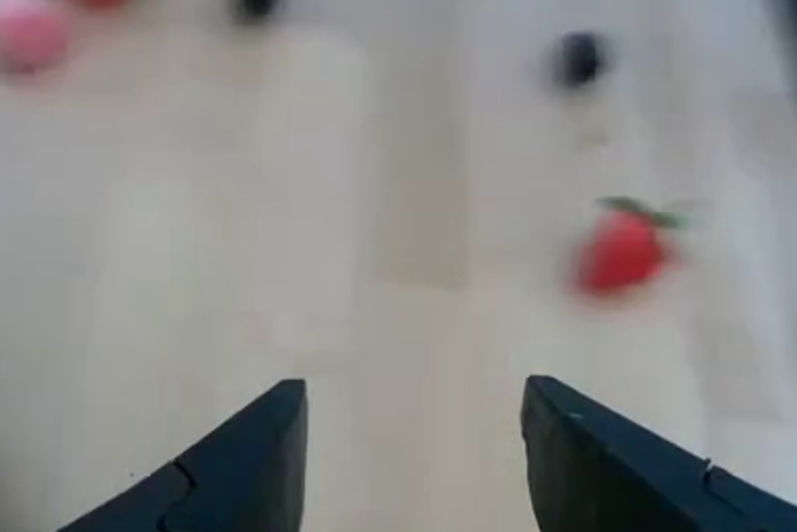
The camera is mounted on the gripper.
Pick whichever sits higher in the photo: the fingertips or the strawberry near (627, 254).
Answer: the strawberry near (627, 254)
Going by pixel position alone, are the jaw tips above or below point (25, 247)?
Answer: below
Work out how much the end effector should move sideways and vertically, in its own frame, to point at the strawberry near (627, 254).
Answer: right: 10.4 centimetres; down: 2.0 centimetres
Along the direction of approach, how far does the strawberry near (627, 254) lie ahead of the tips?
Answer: 15.7 centimetres
